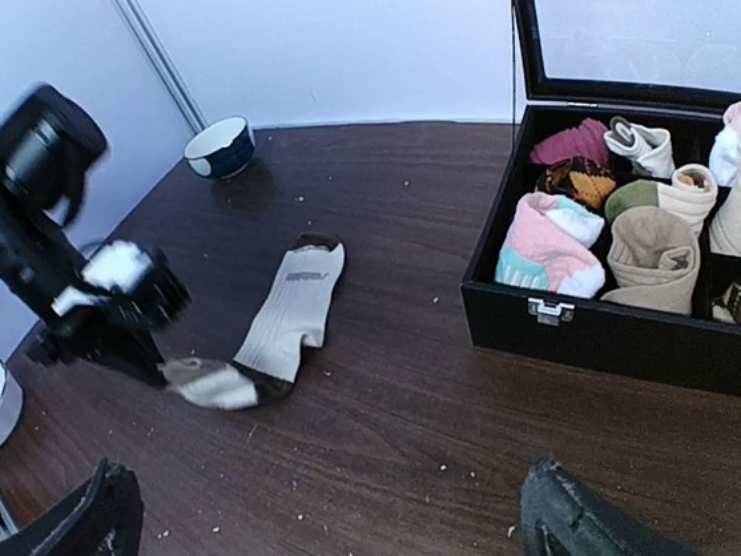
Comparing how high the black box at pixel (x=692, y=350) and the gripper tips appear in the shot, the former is higher.
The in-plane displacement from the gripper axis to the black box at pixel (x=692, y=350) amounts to 23.3 centimeters right and 5.5 centimeters down.
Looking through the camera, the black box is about 21.5 centimeters away.
